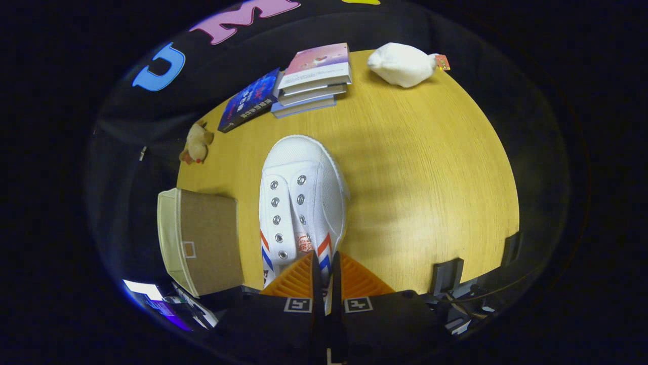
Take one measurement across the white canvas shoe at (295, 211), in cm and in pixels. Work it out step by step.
True span ≈ 7.9 cm
Edges: (259, 211), (346, 211)
Span in pixels = 346 - 259 = 87 px
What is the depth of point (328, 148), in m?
0.326
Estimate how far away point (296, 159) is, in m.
0.139
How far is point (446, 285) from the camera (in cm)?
18.6
